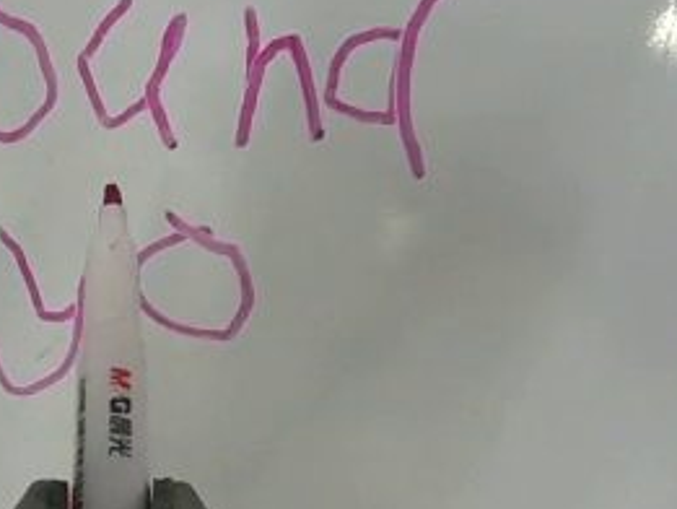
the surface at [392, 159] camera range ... 0.238 m
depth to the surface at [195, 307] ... 0.252 m
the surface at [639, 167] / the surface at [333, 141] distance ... 0.060 m
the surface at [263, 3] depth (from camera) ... 0.227 m
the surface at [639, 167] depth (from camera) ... 0.238 m
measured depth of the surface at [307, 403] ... 0.260 m
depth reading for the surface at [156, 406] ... 0.261 m
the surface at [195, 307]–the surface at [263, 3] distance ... 0.068 m
